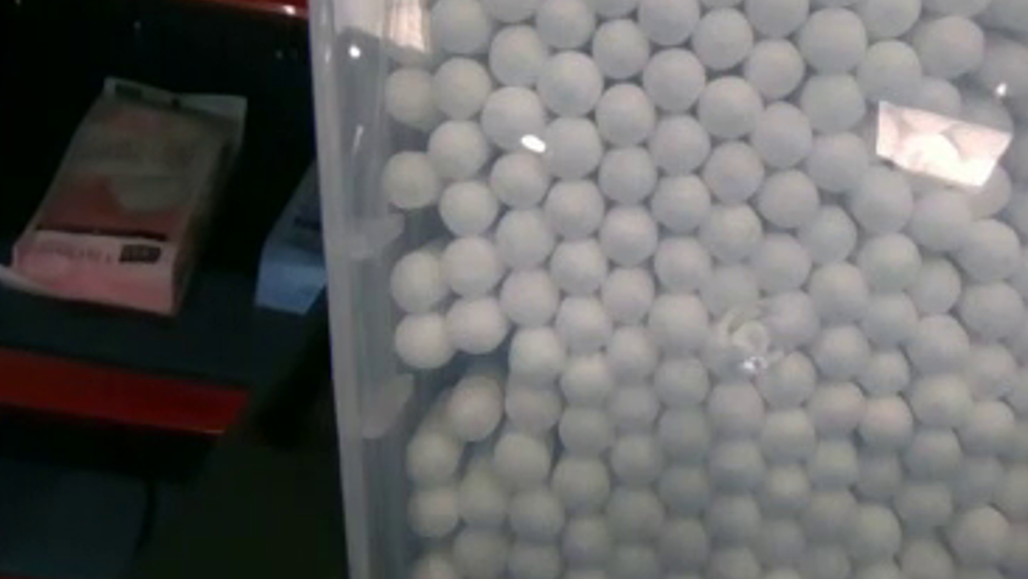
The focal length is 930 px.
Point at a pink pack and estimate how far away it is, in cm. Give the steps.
Pixel: (110, 240)
Opposite edges: (59, 165), (206, 222)
Apparent size = sqrt((206 - 59)**2 + (222 - 165)**2) = 158 px
Actual size ~ 12.6 cm
Distance = focal length * actual size / apparent size = 930 * 12.6 / 158 = 74.2 cm
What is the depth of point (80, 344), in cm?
65.4
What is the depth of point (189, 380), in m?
0.657
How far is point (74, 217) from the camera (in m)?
0.688
